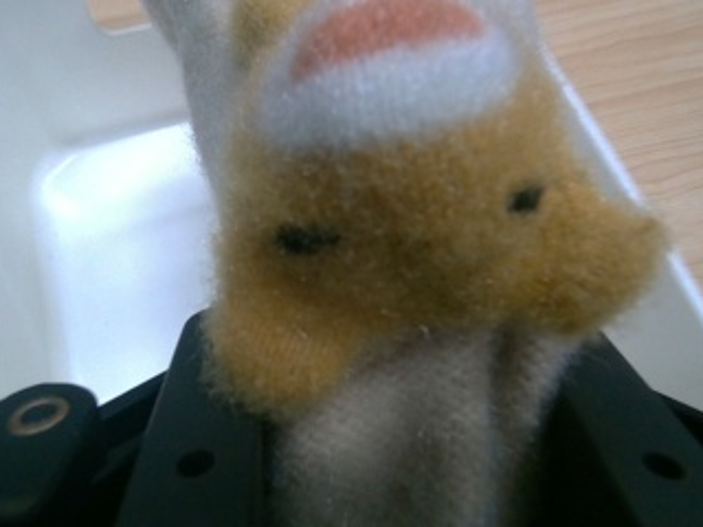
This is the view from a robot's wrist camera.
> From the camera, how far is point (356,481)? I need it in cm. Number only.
6.8
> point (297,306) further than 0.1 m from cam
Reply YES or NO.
NO.
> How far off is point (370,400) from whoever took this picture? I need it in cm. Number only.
6.5
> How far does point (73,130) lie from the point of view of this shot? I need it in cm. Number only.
21.2
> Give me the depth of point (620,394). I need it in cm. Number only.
6.6
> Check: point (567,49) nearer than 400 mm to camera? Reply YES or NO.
YES.
